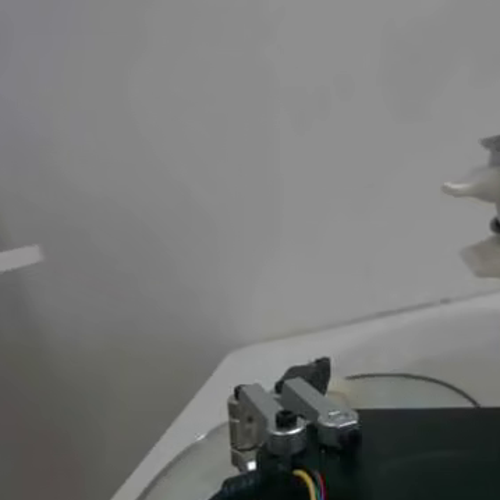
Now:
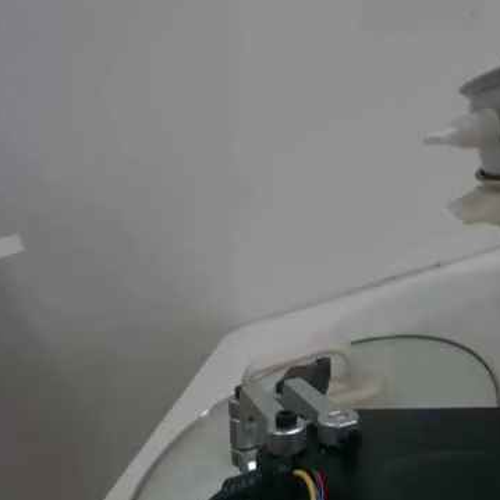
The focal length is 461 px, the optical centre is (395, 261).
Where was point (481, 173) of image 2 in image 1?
[496, 223]
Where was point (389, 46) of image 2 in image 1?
[414, 84]
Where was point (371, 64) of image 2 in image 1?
[395, 100]
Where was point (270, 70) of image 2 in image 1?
[296, 98]
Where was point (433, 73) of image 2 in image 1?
[455, 113]
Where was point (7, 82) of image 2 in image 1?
[42, 91]
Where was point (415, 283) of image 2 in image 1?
[421, 318]
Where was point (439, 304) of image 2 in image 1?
[443, 344]
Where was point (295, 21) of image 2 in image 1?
[325, 53]
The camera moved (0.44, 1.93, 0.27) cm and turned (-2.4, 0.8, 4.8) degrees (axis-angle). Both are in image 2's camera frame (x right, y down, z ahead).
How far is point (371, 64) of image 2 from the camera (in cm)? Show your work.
Match in image 1: (395, 100)
Lens distortion: small
With the camera's turn undone = (395, 100) rotated by (2.4, -0.8, -4.8) degrees = (374, 79)
Shift in y = 79 − 64 = 15 px
Pixels from centre = 79 − 261 = -182 px
Depth = (focal length × move down − pixels from centre × move ahead) / shift = (461 × 1.93 − (-182) × 0.27) / 15 = (889.73 − (-49.14)) / 15 = 938.87 / 15 = 62.6 cm
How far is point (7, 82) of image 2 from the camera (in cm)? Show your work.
Match in image 1: (42, 91)
Lens distortion: too large to triangulate
Depth by eye ≈ 57.3 cm
